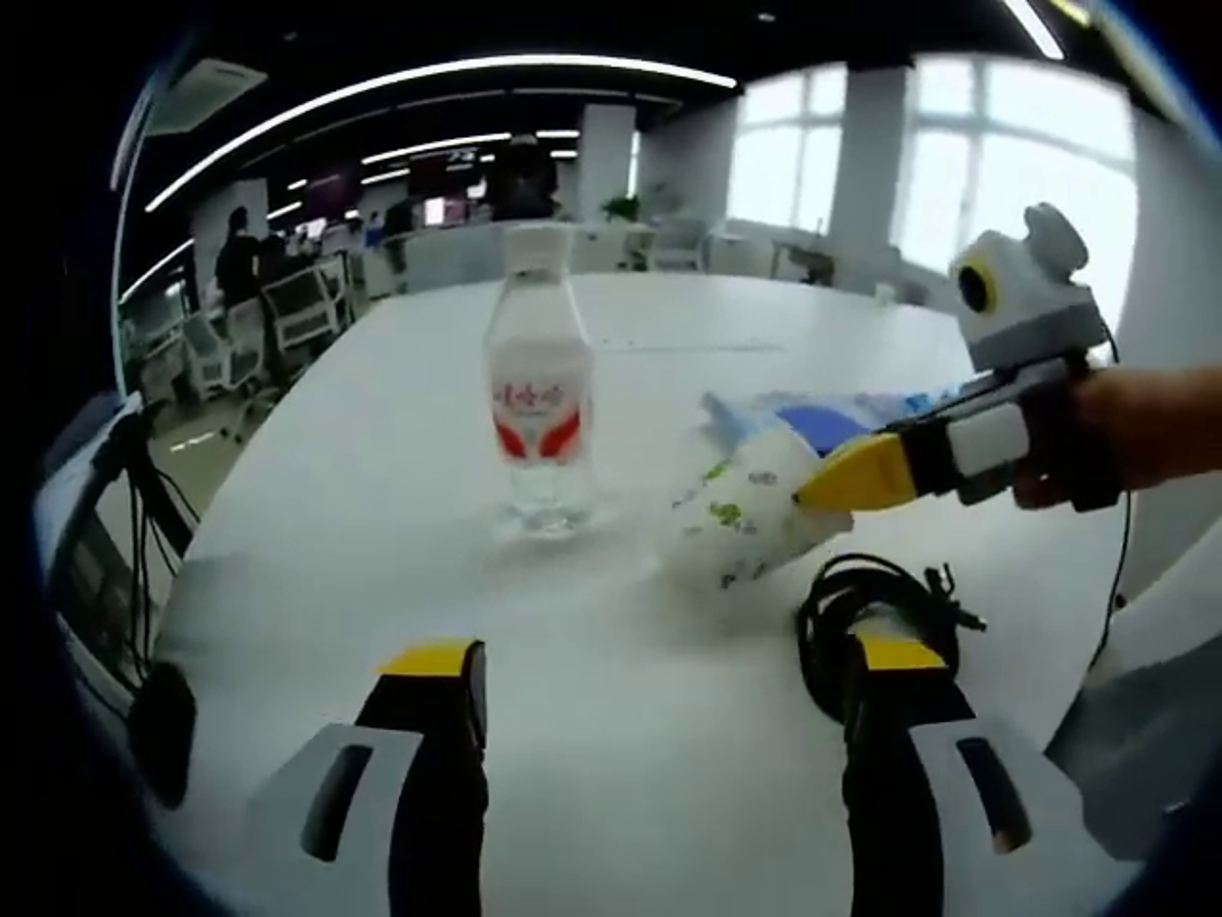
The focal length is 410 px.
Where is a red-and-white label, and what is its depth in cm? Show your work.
Pixel: (541, 411)
Edge pixels: (495, 423), (587, 416)
Apparent size = sqrt((587 - 495)**2 + (423 - 416)**2) = 92 px
Actual size ~ 4.6 cm
Depth = focal length * actual size / apparent size = 410 * 4.6 / 92 = 20.5 cm
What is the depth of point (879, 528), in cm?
27.0
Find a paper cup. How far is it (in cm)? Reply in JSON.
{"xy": [736, 526], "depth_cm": 17.2}
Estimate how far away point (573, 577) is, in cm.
22.3
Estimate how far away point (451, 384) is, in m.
0.408
